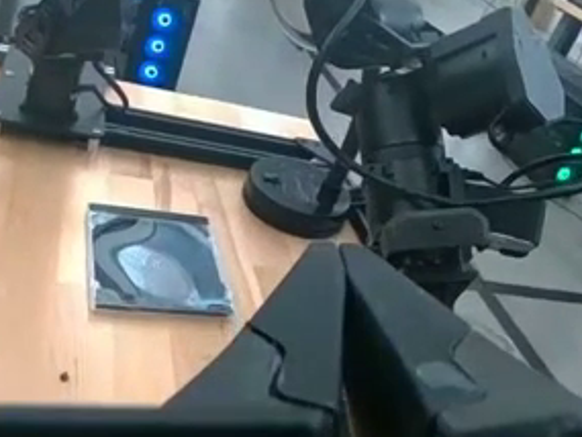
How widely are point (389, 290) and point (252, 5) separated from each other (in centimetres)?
477.3

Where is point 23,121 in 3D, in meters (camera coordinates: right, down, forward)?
(-0.293, -0.106, 0.702)

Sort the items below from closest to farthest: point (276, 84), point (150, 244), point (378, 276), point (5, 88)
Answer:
point (378, 276)
point (150, 244)
point (5, 88)
point (276, 84)

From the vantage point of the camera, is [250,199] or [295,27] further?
[250,199]

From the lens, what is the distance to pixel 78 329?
0.52 meters

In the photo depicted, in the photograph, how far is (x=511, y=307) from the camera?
8.670 ft

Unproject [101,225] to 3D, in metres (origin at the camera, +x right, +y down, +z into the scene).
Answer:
(-0.185, 0.006, 0.635)

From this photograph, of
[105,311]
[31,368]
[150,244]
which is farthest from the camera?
[150,244]

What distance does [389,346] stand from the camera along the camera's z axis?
73 millimetres

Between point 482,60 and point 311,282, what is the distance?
0.36 meters

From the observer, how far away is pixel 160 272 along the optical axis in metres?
0.61

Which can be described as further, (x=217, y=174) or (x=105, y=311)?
(x=217, y=174)

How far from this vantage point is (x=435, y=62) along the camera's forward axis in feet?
1.42

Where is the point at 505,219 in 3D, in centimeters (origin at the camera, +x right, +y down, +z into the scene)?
(14.3, 0.0, 44.8)

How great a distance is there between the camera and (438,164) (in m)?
0.45

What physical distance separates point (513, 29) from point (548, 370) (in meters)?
2.21

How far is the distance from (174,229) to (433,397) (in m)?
0.62

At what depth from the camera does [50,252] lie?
1.916ft

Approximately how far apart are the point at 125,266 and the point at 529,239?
348 mm

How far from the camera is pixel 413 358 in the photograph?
7.0cm

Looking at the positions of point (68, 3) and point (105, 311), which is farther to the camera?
point (68, 3)

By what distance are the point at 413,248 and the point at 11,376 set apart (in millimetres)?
296

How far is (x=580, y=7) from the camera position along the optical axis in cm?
400.6
